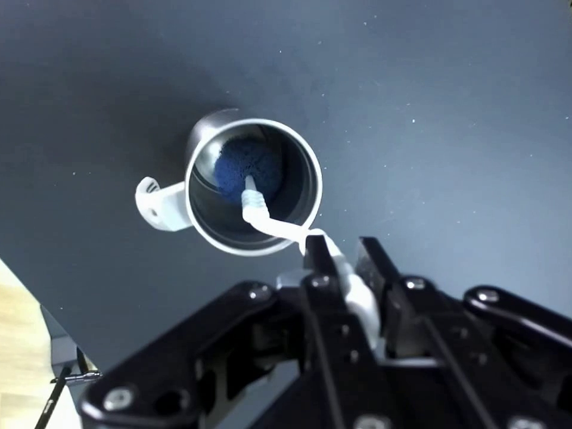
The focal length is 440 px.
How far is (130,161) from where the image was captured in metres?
0.470

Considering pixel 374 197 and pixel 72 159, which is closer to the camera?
pixel 72 159

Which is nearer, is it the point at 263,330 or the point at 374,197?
the point at 263,330

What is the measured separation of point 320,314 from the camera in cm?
10.5

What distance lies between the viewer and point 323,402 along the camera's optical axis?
0.080 meters

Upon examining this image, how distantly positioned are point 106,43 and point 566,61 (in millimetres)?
510

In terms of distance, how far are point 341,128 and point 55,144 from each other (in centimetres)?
31.0

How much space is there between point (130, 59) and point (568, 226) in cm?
57.2

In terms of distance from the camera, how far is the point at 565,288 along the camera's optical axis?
0.618 meters

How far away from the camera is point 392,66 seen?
48.8cm

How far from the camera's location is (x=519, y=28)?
1.639ft

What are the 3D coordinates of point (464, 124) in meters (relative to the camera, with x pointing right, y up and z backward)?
(0.207, 0.105, -0.521)

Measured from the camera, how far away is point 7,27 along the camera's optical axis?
414 millimetres

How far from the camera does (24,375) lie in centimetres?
130.4

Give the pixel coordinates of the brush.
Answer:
[282, 229]

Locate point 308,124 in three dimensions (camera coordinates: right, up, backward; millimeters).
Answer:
(25, 101, -490)

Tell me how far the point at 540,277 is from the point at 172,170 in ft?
1.644

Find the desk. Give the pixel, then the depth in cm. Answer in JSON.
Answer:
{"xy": [453, 149], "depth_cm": 52.9}

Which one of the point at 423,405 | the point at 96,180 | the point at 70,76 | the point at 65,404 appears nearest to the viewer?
the point at 423,405
